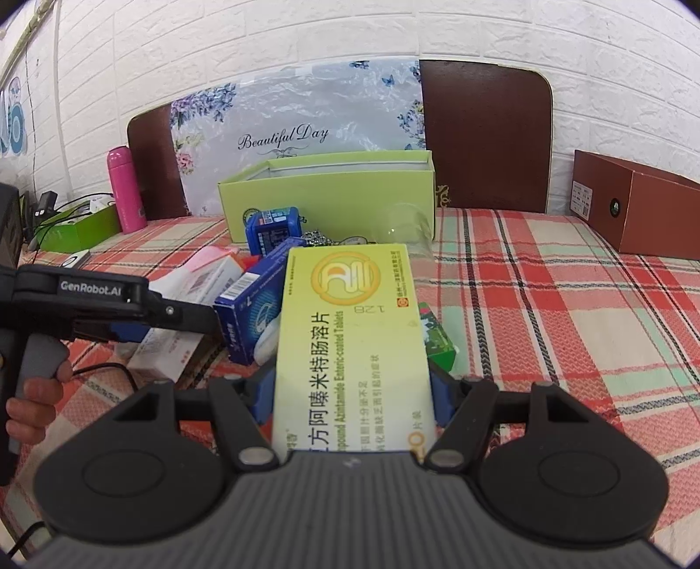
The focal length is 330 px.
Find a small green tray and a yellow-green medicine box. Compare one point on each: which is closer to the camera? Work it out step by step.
Small green tray: at (75, 228), depth ≈ 48.7 cm
Yellow-green medicine box: at (352, 324), depth ≈ 13.3 cm
Comparison: 13.3 < 48.7
Answer: yellow-green medicine box
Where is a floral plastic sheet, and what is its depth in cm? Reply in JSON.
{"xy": [298, 131], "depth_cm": 49.8}
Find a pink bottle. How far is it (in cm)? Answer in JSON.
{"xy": [125, 193], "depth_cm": 56.2}
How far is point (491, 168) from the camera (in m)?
0.46
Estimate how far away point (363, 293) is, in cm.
14.3
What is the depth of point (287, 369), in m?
0.12
